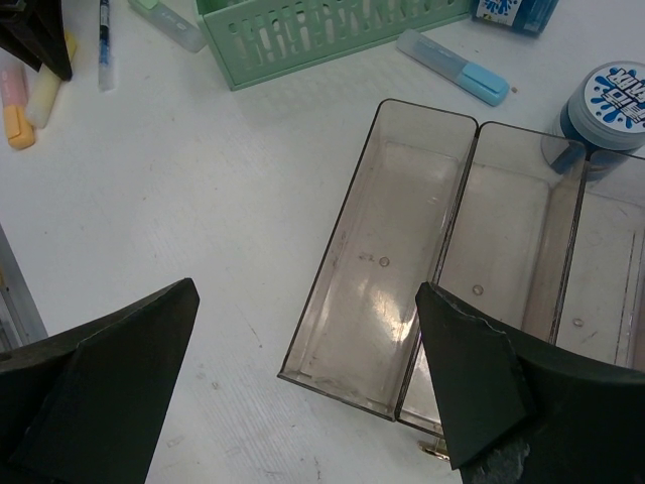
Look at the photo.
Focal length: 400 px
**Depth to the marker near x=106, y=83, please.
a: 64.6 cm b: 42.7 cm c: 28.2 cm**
b

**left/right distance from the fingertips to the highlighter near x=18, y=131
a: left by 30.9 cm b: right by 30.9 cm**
a

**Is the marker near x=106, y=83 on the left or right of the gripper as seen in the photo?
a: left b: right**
a

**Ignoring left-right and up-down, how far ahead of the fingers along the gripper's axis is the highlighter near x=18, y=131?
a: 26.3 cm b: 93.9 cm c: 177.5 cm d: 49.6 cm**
a

